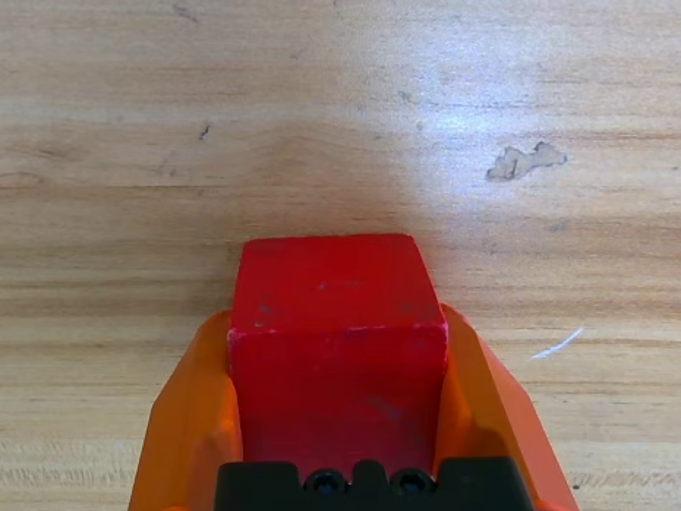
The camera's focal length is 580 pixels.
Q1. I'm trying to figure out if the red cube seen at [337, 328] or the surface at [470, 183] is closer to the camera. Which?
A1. The red cube seen at [337, 328]

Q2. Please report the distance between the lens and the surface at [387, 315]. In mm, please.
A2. 108 mm

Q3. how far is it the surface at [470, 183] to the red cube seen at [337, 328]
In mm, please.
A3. 52 mm

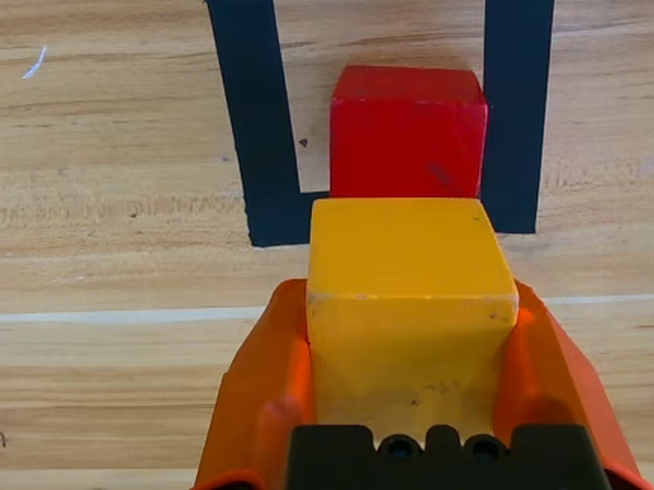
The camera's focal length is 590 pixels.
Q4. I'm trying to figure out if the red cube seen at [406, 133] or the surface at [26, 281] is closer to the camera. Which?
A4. The red cube seen at [406, 133]

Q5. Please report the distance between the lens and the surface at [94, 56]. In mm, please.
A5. 193 mm

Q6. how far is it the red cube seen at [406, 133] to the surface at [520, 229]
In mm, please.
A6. 76 mm

